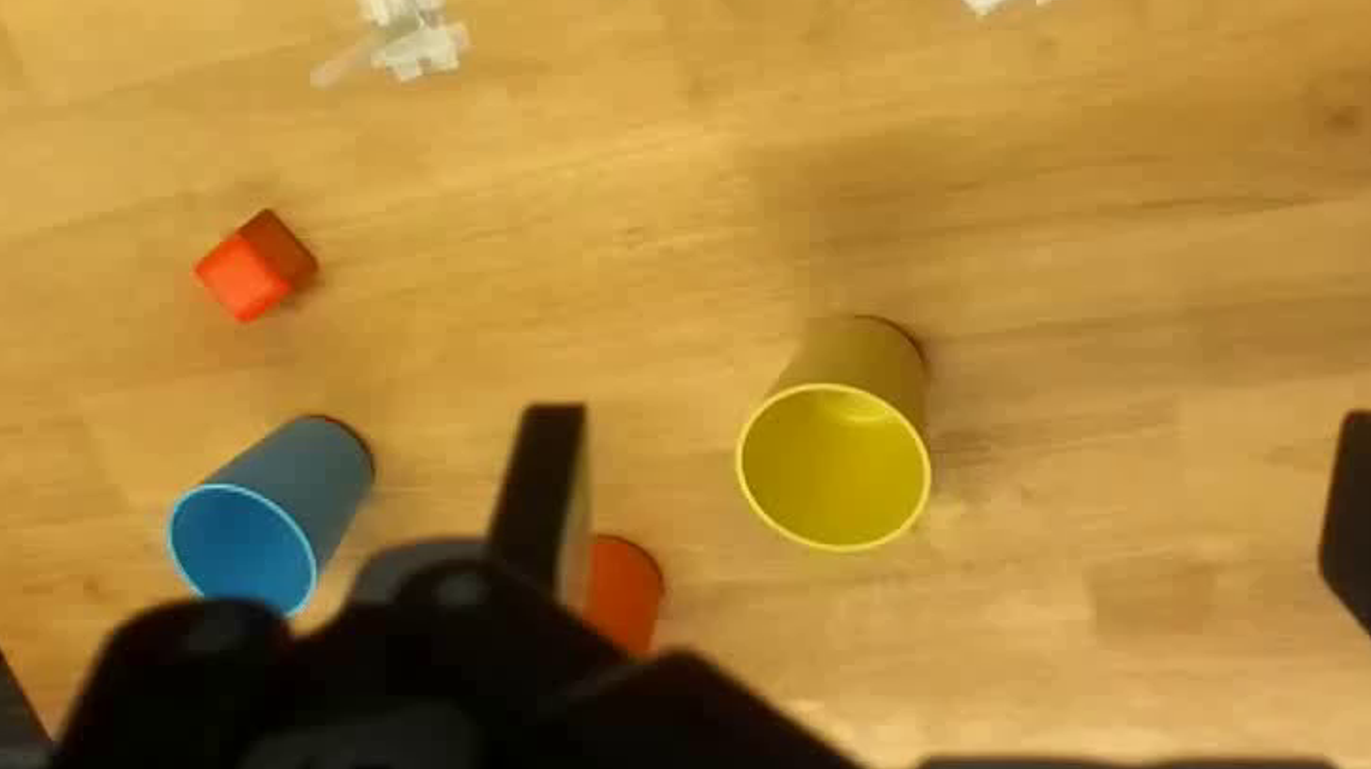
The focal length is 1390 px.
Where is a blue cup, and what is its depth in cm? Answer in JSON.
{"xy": [263, 516], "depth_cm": 69.3}
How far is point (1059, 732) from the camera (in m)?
0.678
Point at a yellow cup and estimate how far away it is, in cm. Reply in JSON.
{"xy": [834, 460], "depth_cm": 60.8}
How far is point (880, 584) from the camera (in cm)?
66.7
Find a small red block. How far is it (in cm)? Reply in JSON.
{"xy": [256, 265], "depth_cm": 64.0}
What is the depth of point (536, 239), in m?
0.631
